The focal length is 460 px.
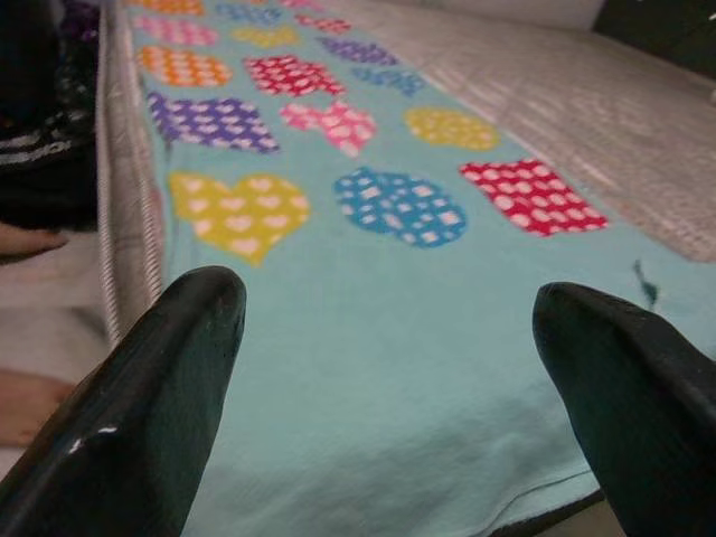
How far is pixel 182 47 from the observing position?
655 millimetres

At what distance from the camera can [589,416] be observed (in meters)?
0.08

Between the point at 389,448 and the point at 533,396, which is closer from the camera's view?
the point at 389,448

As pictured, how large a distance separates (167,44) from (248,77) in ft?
0.48

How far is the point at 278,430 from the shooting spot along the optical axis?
0.752 feet

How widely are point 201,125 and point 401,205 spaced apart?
0.752ft

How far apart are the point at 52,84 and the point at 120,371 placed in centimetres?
110.5

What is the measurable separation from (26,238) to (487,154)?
2.711ft

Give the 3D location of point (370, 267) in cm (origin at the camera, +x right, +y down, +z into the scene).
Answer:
(0.8, 0.1, 34.8)

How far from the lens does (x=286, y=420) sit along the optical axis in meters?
0.23

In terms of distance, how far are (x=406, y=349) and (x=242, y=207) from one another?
186mm

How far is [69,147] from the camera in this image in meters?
0.85

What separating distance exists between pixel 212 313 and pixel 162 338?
1.3 cm

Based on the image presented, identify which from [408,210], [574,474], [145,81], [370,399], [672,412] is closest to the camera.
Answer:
[672,412]

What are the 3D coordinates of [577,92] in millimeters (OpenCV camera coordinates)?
(461, -371, 959)

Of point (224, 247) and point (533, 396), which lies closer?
point (533, 396)

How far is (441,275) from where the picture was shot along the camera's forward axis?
35.8 centimetres

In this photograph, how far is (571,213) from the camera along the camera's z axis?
497mm

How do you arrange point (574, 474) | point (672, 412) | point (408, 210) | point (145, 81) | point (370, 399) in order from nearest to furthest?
1. point (672, 412)
2. point (370, 399)
3. point (574, 474)
4. point (408, 210)
5. point (145, 81)

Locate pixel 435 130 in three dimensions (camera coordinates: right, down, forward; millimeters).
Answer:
(100, -182, 605)

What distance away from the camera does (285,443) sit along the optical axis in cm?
22.6

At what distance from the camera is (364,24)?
41.83 inches

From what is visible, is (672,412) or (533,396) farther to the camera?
(533,396)
